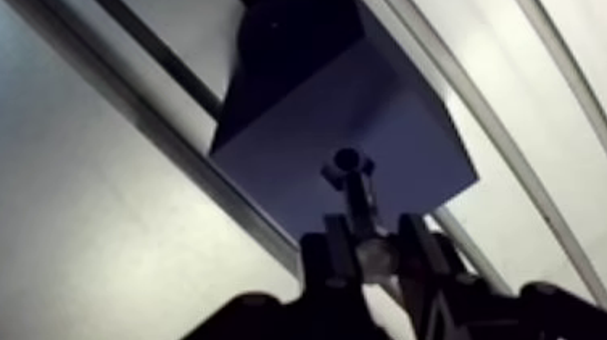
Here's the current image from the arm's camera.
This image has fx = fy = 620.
- Is point (57, 276) less than 15 centimetres from the camera?
- Nope
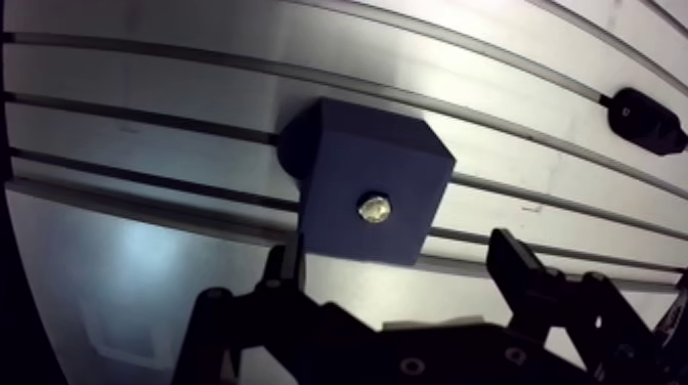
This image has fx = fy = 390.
- Is point (277, 83) less than 10 centimetres from the camera?
- Nope
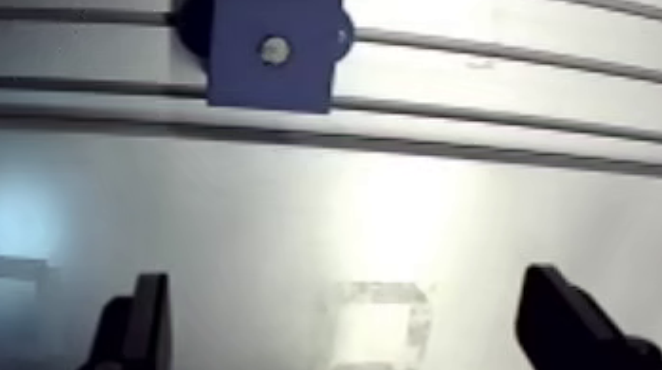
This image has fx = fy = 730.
- Is point (615, 84) less than 40 centimetres from the camera?
- Nope
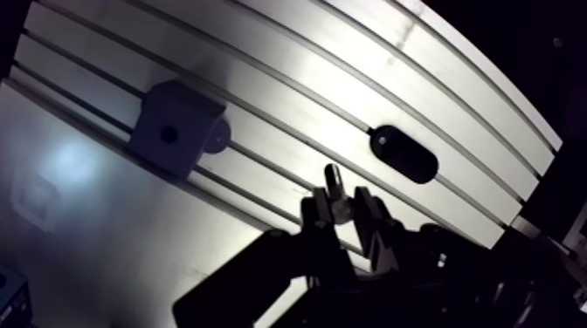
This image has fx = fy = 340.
- Is the small bolt seen at (334, 177) less than 10 centimetres from the camera?
- Nope
